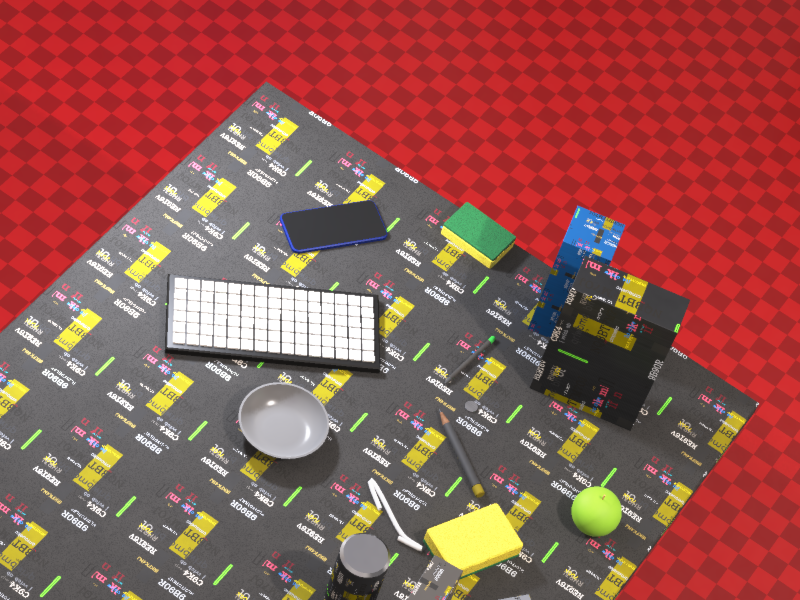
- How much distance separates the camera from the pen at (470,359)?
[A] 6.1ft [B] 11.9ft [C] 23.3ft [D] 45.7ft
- [B] 11.9ft
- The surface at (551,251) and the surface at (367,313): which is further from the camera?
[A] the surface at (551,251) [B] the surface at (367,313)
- [A] the surface at (551,251)
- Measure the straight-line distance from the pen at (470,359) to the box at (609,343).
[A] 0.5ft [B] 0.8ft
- [B] 0.8ft
